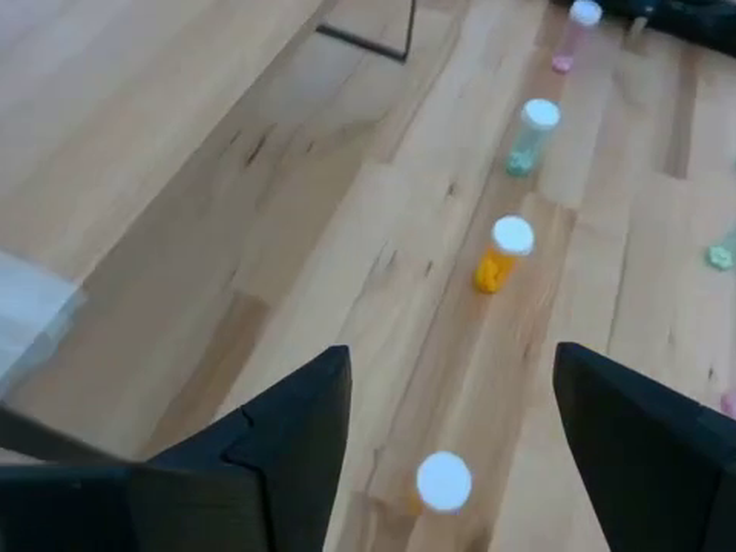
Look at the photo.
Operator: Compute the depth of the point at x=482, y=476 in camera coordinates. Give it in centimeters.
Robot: Somewhere near 29.3 centimeters.
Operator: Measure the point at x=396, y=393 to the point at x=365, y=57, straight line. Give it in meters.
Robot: My estimate is 0.317 meters.
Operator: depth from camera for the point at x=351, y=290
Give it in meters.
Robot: Somewhere near 0.347 meters.
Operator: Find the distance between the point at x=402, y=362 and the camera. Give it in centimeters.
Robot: Roughly 32.4 centimeters from the viewpoint.
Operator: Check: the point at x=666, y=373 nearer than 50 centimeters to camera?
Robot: yes
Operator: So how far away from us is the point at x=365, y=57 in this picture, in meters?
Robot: About 0.465 meters.
